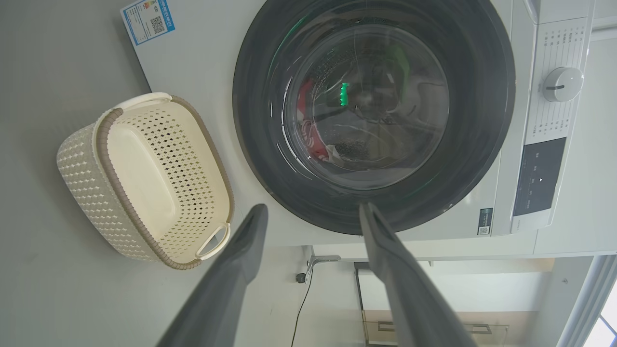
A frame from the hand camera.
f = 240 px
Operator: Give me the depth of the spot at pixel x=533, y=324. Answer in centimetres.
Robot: The spot at pixel x=533, y=324 is at a depth of 295.9 cm.
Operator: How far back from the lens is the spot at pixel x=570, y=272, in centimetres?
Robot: From the lens, the spot at pixel x=570, y=272 is about 229.1 cm away.
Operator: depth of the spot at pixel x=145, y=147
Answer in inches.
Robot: The spot at pixel x=145, y=147 appears at a camera distance of 17.7 in.
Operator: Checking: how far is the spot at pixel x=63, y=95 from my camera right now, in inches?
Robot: Seen from the camera, the spot at pixel x=63, y=95 lies at a depth of 12.3 in.
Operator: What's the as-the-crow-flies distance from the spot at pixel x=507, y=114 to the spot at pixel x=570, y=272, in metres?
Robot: The estimated distance from the spot at pixel x=570, y=272 to the spot at pixel x=507, y=114 is 3.264 m.
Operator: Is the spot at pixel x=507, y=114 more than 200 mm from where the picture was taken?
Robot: Yes
